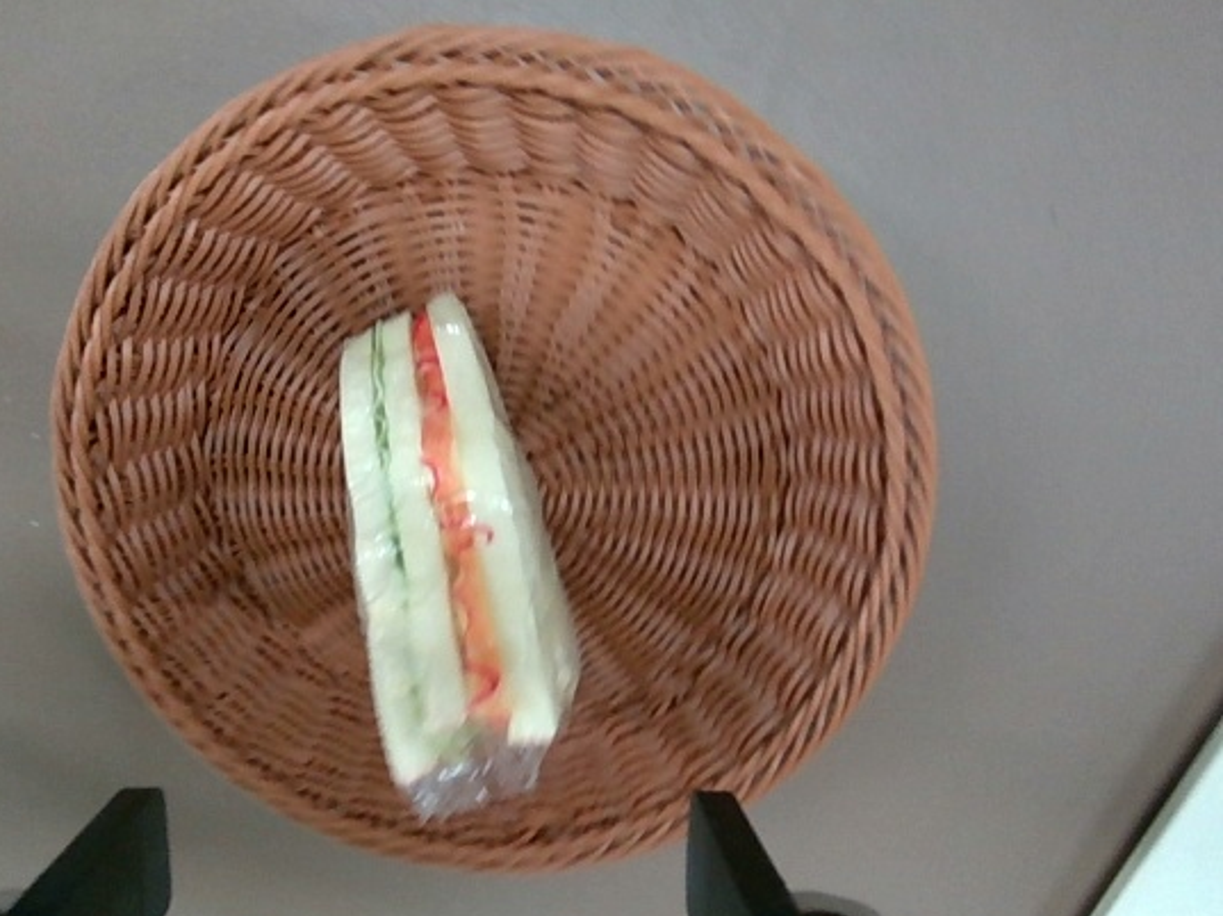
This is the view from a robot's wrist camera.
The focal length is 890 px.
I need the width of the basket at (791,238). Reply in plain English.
roughly 28.3cm
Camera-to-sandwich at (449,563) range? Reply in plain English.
The depth is 25.4cm.
